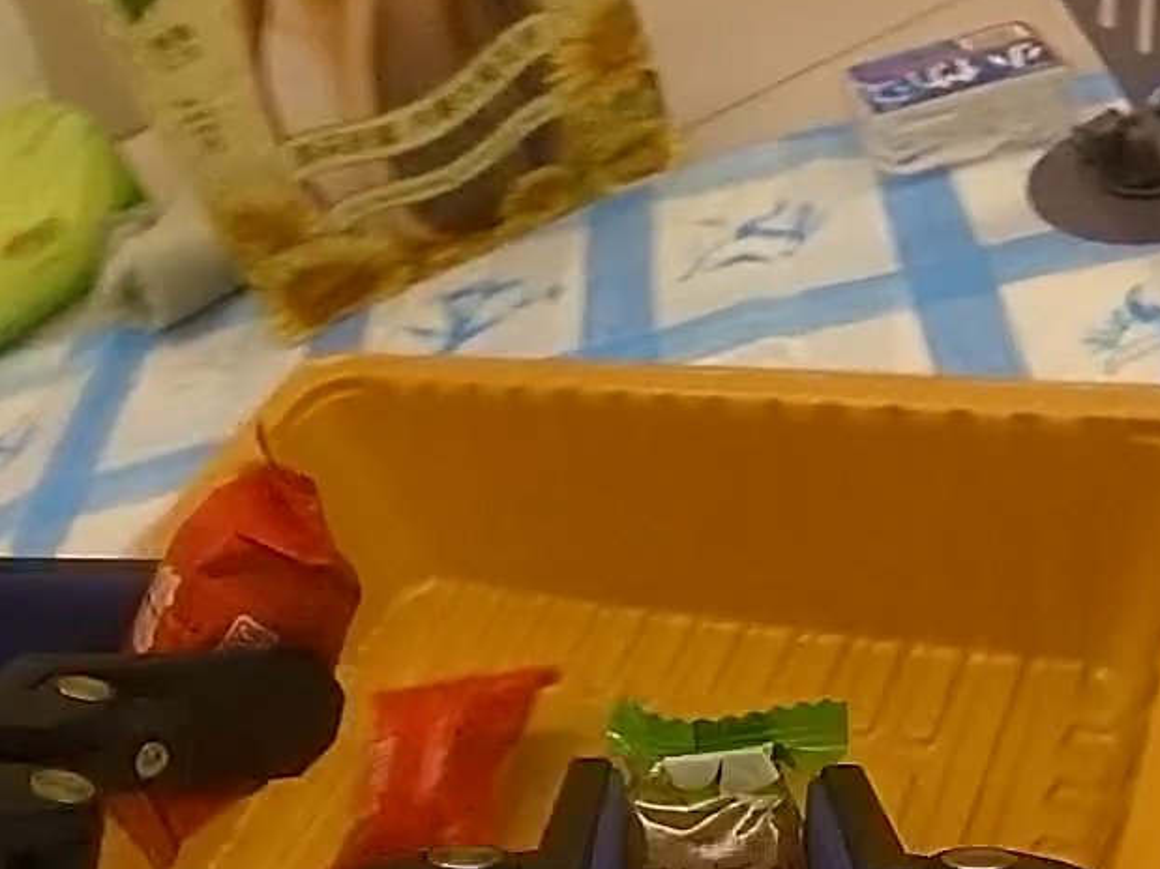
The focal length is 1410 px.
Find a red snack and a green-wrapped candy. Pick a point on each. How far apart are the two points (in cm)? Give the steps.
Red snack: at (439, 751), depth ≈ 31.8 cm
Green-wrapped candy: at (720, 854), depth ≈ 13.0 cm
Gap across the image ≈ 7.2 cm
Depth gap = 31.8 - 13.0 = 18.8 cm
Total distance = √(gap across the image² + depth gap²) = √(7.2² + 18.8²) = 20.1 cm
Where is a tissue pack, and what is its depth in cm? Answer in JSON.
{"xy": [8, 216], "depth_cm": 62.2}
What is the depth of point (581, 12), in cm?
52.8
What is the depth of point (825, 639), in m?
0.353
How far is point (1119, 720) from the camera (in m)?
0.306
